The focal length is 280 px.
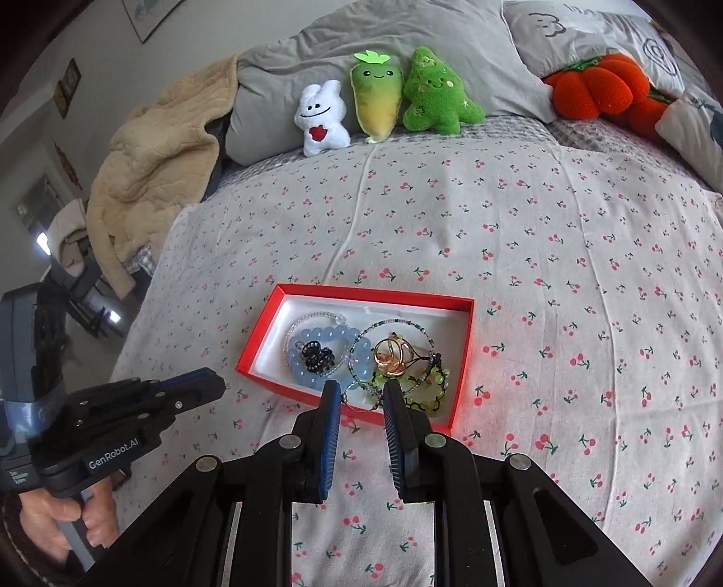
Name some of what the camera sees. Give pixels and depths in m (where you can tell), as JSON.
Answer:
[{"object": "bed", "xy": [520, 235], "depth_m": 0.267}, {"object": "pale wall", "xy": [136, 58]}, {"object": "beige quilted blanket", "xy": [152, 149], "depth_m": 0.565}]

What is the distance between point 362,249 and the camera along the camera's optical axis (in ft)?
1.055

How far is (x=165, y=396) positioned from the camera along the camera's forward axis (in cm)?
13.1

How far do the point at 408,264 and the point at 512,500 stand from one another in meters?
0.250

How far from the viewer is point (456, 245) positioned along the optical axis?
0.283 metres

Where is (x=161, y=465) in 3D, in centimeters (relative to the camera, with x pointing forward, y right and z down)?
(23.6, -24.4, 18.0)

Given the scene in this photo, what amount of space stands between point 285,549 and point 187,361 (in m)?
0.348

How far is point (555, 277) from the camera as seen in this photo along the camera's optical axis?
0.228 meters

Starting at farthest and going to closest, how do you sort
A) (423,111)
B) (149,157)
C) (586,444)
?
(149,157)
(423,111)
(586,444)

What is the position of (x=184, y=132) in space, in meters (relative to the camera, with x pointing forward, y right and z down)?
(0.549, -0.517, -0.536)

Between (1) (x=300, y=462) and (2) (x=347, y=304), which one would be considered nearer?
(1) (x=300, y=462)

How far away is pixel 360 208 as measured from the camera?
364 millimetres

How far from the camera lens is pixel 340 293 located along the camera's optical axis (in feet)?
0.768

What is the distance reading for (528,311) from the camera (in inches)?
8.43

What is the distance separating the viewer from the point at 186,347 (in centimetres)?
33.4

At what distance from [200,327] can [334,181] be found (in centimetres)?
29.7

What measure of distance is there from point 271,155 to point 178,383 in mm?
760

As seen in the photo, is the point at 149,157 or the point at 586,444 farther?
the point at 149,157
